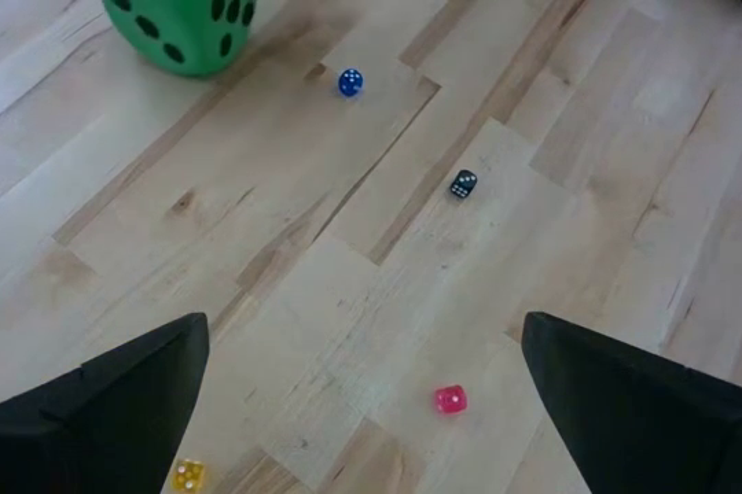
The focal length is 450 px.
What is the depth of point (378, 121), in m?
0.329
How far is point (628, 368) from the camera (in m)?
0.075
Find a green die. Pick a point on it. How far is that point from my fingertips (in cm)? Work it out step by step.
Where the fingertips would meet: at (369, 328), depth ≈ 11.0 cm
Green die: at (188, 33), depth ≈ 28.4 cm
Forward = object depth − fingertip depth = 28.4 − 11.0 = 17.4 cm
Right of the fingertips ≈ -9.9 cm
Down from the fingertips ≈ -15.9 cm
Straight-line distance = √(forward² + right² + down²) = √(17.4² + (-9.9)² + (-15.9)²) = 25.6 cm
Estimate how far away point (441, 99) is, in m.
0.342
